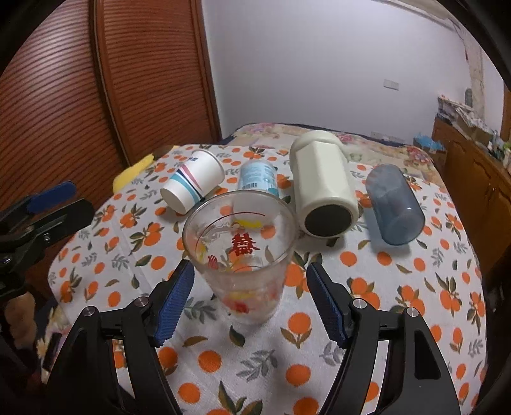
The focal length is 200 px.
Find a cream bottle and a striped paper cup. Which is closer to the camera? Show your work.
Cream bottle: pixel (323, 188), depth ≈ 18.7 cm
Striped paper cup: pixel (192, 184), depth ≈ 25.8 cm
Compare the depths: 18.7 < 25.8
Closer: cream bottle
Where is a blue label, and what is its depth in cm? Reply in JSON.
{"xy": [259, 176], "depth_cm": 23.7}
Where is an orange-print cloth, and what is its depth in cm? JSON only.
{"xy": [383, 287], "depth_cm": 16.2}
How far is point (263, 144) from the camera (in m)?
1.06
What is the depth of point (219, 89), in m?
2.00
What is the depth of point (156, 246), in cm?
23.5
